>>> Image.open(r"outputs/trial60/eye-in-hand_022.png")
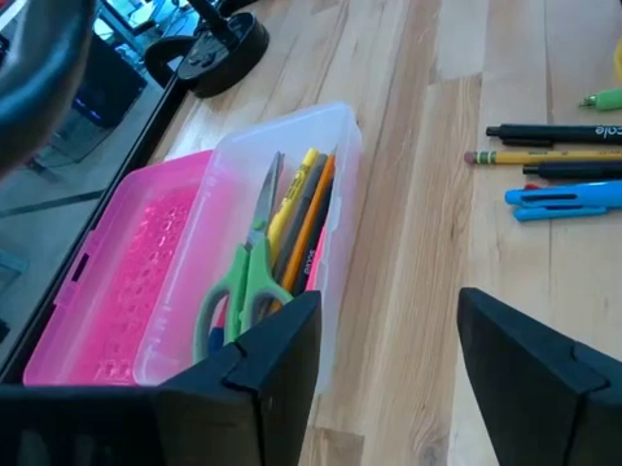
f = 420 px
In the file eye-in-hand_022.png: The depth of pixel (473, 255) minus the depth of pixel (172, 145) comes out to -0.293 m.
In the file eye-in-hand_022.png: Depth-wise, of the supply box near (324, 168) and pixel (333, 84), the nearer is the supply box near (324, 168).
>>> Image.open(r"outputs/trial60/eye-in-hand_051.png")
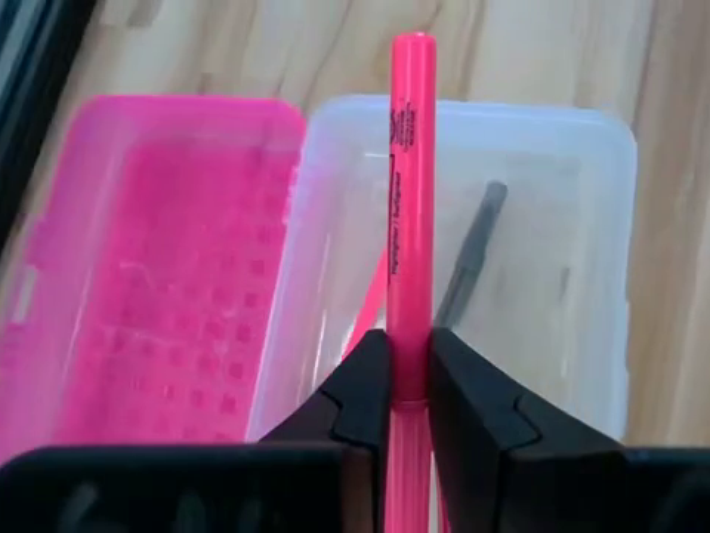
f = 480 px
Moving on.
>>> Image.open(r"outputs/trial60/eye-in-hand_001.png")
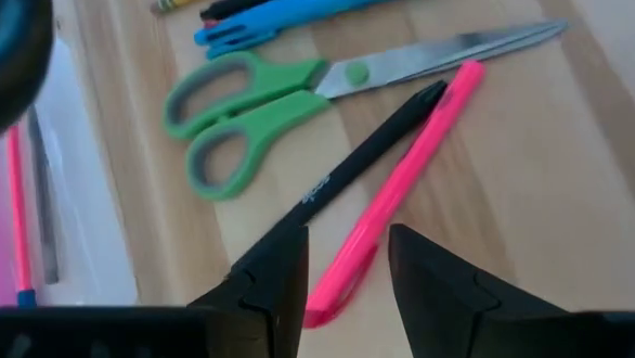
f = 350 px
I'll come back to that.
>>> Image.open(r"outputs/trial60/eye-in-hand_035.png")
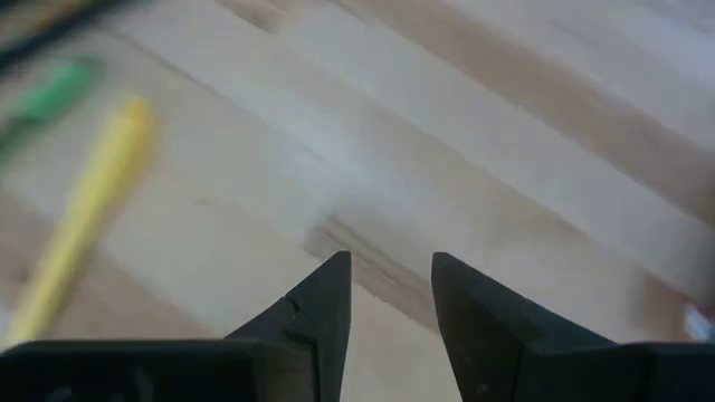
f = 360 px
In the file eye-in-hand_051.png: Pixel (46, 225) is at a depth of 0.243 m.
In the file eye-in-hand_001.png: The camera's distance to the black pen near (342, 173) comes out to 0.160 m.
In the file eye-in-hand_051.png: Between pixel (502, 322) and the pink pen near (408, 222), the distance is 0.124 m.
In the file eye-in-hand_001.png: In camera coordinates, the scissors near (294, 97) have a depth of 0.170 m.
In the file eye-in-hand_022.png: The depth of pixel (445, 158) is 0.281 m.
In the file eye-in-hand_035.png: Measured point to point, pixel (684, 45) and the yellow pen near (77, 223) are 0.357 m apart.
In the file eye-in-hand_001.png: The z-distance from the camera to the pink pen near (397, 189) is 0.148 m.
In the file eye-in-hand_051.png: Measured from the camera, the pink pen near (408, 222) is 0.097 m away.
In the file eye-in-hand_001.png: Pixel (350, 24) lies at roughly 0.168 m from the camera.
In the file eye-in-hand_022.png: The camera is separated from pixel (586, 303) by 0.186 m.
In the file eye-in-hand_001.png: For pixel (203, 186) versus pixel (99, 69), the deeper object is pixel (99, 69).
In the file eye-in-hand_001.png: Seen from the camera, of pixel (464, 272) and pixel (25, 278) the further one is pixel (25, 278).
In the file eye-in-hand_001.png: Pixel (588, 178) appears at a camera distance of 0.126 m.
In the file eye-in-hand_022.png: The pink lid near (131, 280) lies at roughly 0.400 m from the camera.
